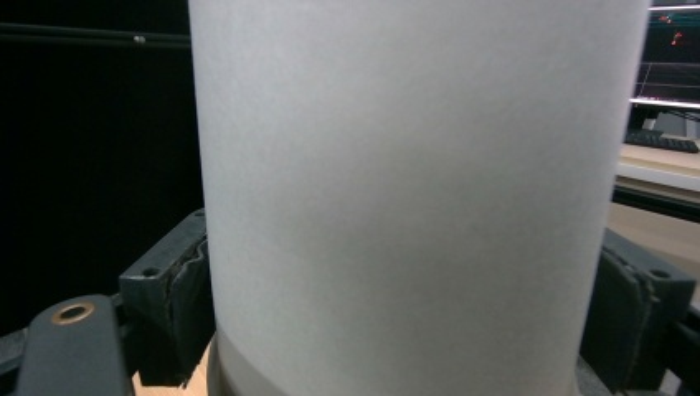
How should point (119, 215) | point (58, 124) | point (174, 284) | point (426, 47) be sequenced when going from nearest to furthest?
point (426, 47) → point (174, 284) → point (58, 124) → point (119, 215)

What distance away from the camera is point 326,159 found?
4.8cm

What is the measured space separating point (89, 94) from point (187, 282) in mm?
1175

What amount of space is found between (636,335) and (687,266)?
144.9cm

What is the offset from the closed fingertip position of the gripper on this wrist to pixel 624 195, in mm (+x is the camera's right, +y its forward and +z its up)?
(686, 786, 12)

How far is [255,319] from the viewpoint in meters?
0.060

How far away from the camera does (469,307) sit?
0.052 meters

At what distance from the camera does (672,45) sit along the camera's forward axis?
141.0 cm

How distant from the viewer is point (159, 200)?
1212 millimetres

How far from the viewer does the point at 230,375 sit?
0.069 m

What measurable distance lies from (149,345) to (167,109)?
1.222 meters

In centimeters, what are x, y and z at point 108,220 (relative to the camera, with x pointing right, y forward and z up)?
(-76.2, 112.6, -7.2)

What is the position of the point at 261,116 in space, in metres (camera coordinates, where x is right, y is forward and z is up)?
(-0.012, 0.050, 0.011)

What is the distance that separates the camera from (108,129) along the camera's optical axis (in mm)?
1037

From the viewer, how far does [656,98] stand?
1.460 metres

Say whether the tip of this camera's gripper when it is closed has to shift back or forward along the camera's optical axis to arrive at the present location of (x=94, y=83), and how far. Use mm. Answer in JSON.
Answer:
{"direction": "forward", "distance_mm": 864}

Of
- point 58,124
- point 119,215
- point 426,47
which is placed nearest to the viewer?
point 426,47

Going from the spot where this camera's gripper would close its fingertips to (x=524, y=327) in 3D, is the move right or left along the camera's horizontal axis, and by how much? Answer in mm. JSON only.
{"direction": "right", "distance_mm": 18}

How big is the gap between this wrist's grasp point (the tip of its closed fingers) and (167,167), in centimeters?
124.2

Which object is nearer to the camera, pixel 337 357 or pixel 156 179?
pixel 337 357

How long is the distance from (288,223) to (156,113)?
1.237m

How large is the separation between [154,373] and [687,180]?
1361 mm

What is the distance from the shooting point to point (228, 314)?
0.065 m

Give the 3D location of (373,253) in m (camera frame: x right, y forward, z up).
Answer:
(0.003, 0.050, -0.008)

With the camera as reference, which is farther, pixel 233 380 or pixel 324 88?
pixel 233 380

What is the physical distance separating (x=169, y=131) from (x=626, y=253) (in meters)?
1.273

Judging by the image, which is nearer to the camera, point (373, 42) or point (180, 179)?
point (373, 42)
